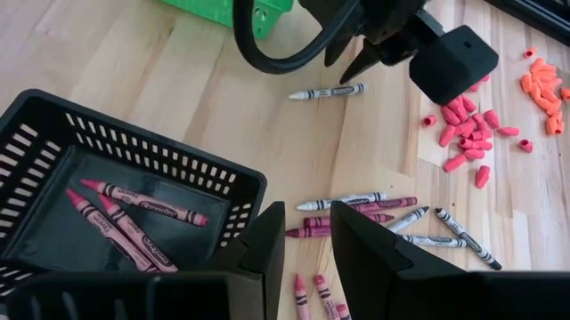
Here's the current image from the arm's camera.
Hauling the thin crayon at pixel 442,213 over to the pink crayon at pixel 139,238, which side of the thin crayon at pixel 442,213 is the leading side, right or left?
Left.
Suppose a depth sensor read the pink crayon at pixel 139,238 as exactly as far away as the thin crayon at pixel 442,213, and the reading for the thin crayon at pixel 442,213 was accurate. Was the reading for the pink crayon at pixel 139,238 too low or too high?
Too high.
Someone faces the lens and wants the pink crayon at pixel 139,238. Starting from the thin crayon at pixel 442,213, which way should they reach, their left or right?
Right.
If this photo were rotated 180 degrees, would the pinkish crayon at pixel 108,189 end up left of centre?
No.
Which way should the camera pan to bring the black basket at pixel 66,145 to the middle of the frame: left or right?
Left.
